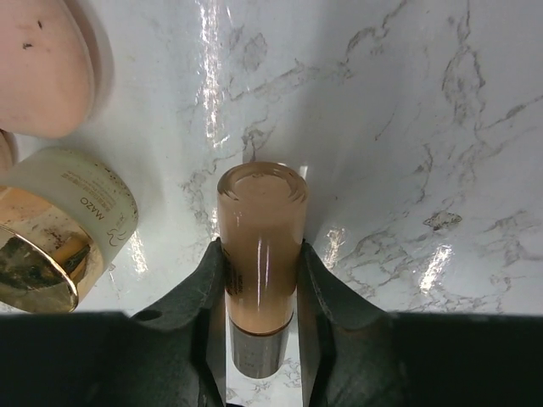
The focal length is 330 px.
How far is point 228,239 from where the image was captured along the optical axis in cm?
12.1

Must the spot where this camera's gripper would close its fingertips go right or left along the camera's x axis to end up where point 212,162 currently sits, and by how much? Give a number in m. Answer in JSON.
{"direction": "left", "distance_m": 0.021}

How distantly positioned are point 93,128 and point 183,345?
0.113 m

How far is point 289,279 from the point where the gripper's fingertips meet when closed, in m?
0.023

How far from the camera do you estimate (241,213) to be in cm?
11.1

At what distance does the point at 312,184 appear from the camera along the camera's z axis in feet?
0.426

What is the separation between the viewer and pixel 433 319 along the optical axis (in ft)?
0.110

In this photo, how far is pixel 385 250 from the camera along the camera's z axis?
0.472 feet

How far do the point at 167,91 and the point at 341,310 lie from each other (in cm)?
9.3

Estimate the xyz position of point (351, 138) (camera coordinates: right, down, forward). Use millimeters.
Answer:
(28, -23, 116)

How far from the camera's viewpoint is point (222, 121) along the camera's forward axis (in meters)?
0.121

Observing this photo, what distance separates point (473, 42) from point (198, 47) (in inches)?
3.19

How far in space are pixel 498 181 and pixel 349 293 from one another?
7.2 centimetres

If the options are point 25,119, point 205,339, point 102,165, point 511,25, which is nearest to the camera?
point 205,339

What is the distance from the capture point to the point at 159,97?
0.119 meters

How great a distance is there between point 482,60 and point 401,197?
5.2 cm

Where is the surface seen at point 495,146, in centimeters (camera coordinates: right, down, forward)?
(7.4, -1.9, 10.8)

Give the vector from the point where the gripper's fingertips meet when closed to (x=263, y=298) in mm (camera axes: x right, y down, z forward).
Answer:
(-1, 17, -17)

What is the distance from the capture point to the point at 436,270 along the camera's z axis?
14.5 centimetres

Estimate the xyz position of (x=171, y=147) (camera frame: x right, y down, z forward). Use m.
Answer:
(-0.039, -0.023, 0.131)

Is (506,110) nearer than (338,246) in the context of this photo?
Yes

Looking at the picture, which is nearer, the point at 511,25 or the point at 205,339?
the point at 205,339

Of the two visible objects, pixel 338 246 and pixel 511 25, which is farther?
pixel 338 246

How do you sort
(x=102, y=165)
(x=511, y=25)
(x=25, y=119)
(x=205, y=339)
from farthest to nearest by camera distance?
(x=102, y=165), (x=25, y=119), (x=511, y=25), (x=205, y=339)

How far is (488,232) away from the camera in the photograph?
0.129 metres

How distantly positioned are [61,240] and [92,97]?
0.169 feet

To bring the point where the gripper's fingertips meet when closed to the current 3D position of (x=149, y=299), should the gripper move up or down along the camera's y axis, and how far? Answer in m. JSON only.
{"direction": "down", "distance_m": 0.037}
